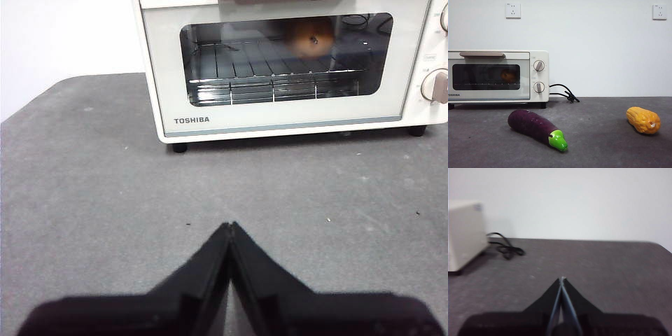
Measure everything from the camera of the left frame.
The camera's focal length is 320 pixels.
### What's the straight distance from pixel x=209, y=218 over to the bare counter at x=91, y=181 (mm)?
Close to 159 mm.

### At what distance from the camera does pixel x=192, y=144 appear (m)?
The depth is 0.434 m.

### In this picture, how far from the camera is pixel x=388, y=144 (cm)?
That's 40.5 cm.

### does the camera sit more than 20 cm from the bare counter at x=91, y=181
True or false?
true

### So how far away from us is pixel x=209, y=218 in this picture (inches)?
12.1 in or so.

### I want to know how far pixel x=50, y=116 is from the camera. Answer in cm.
Roughly 54.7 cm.

